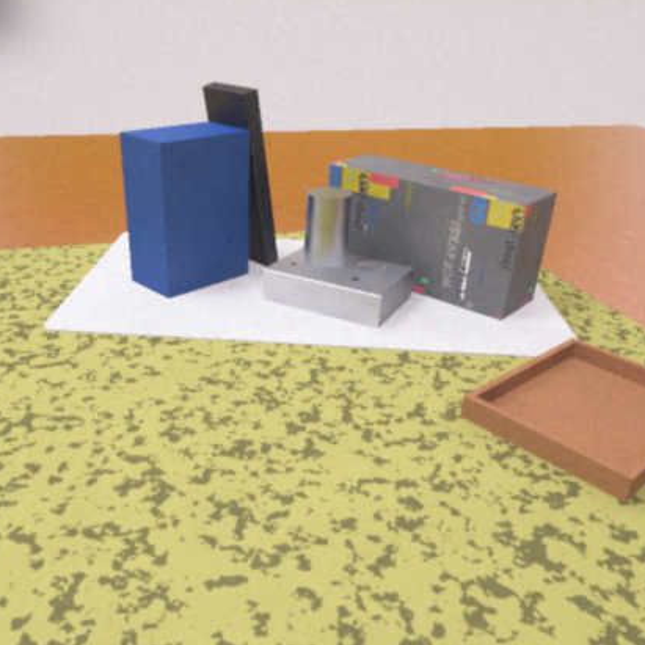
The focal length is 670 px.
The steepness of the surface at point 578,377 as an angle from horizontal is 0°.
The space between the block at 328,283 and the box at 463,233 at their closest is 0.012 m.
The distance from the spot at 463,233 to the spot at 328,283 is 0.121 m.
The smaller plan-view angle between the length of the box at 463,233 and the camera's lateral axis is 39°.
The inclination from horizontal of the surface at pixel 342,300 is 90°.
